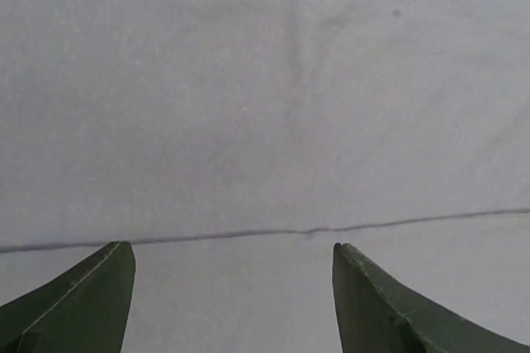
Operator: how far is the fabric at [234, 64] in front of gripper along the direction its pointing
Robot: Close to 5.8 in.
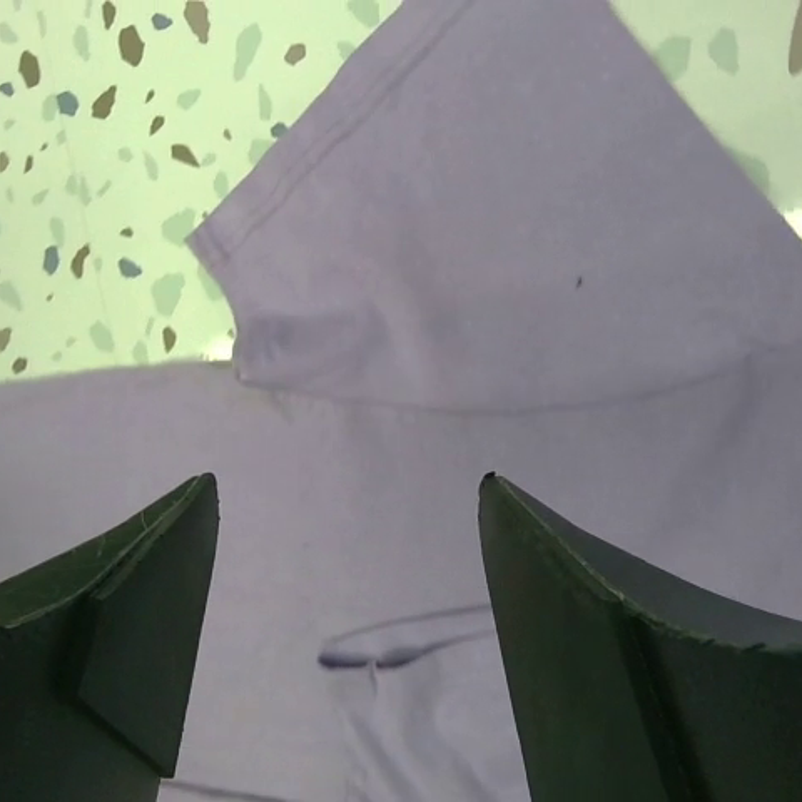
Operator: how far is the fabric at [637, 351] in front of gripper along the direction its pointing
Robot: Close to 3.5 in.
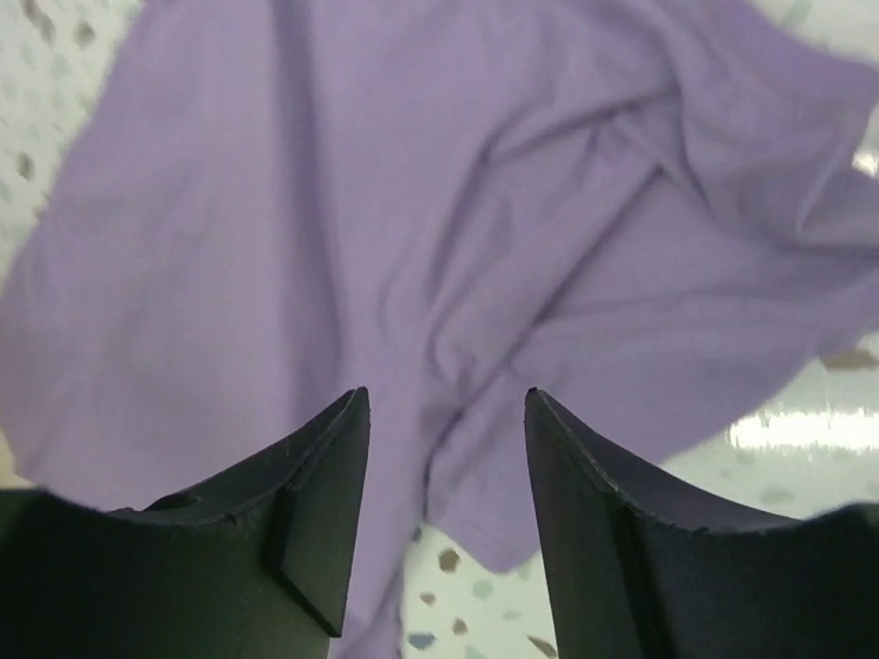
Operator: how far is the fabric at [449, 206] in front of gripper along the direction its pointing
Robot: Close to 6.0 in.
